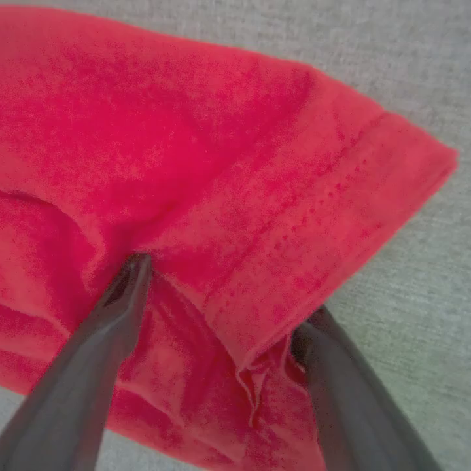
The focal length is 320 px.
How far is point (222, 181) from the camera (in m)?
0.088
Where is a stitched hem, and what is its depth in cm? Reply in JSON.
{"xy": [335, 197], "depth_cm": 7.9}
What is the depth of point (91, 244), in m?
0.104
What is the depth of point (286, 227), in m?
0.082
